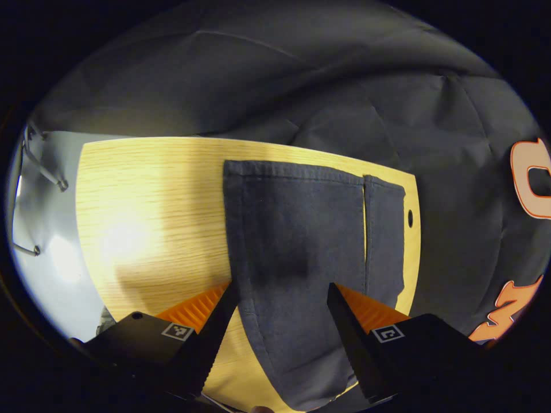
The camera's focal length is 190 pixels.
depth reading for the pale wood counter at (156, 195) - 14 cm
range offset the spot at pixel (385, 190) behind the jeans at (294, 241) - 16 cm
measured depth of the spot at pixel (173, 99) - 53 cm
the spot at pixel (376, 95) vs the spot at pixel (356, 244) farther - the spot at pixel (376, 95)
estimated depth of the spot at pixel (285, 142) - 93 cm
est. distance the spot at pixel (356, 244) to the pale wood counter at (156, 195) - 28 cm
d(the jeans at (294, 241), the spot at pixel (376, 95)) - 69 cm
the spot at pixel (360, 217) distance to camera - 28 cm
